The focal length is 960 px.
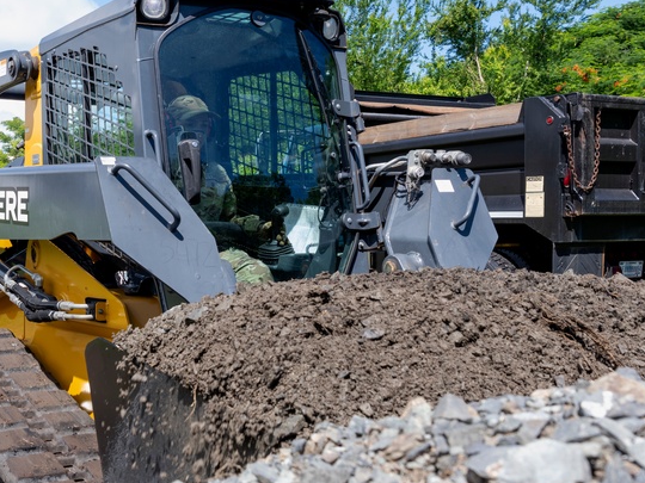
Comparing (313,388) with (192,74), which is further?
(192,74)

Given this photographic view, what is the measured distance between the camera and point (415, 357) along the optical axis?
2.97m

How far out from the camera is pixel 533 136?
25.5 ft

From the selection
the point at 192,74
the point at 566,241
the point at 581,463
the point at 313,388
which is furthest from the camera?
the point at 566,241

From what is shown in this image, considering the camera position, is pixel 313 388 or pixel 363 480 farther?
pixel 313 388

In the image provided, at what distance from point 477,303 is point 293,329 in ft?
2.19

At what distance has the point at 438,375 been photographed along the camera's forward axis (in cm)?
291

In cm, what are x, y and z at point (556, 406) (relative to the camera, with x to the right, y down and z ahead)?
(61, 43, 258)

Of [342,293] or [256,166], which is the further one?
[256,166]

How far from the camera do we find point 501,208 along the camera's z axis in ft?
26.4

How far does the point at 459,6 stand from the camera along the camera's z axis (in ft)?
76.3

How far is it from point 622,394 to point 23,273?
3005 mm

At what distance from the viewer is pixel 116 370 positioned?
3.19m

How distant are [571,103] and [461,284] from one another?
4.53 m

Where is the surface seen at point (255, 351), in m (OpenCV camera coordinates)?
(-0.21, 0.34, 2.96)

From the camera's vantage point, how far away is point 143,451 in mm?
3088

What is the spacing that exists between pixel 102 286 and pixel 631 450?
97.8 inches

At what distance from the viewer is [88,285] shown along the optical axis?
4.18 meters

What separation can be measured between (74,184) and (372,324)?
1341 millimetres

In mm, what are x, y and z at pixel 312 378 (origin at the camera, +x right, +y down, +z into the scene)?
(-31, 409, 2865)

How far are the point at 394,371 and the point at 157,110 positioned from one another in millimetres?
1602

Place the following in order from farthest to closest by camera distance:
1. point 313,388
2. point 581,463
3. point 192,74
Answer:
1. point 192,74
2. point 313,388
3. point 581,463

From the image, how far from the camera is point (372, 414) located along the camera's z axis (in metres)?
2.75
